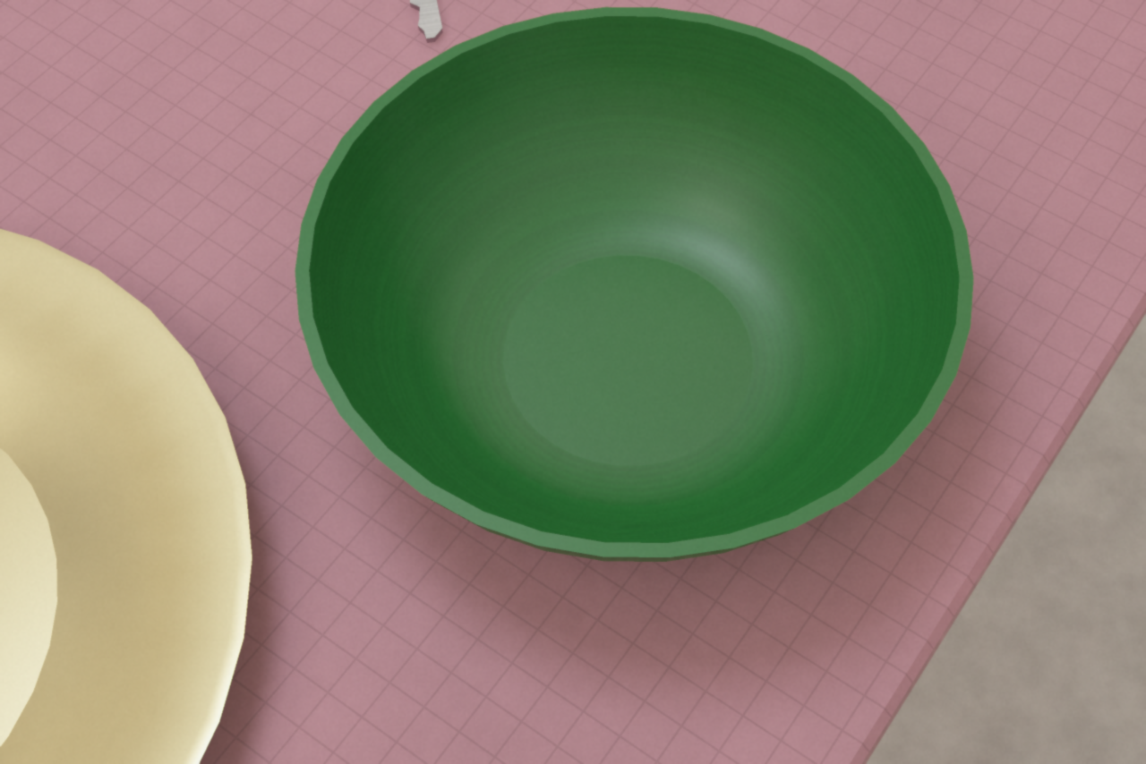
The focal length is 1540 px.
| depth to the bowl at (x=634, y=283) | 37.5 centimetres |
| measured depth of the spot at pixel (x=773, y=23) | 42.5 centimetres |
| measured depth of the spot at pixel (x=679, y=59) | 36.9 centimetres |
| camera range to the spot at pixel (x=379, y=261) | 35.2 centimetres |
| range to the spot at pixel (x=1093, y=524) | 134.5 centimetres |
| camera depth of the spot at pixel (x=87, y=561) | 33.3 centimetres |
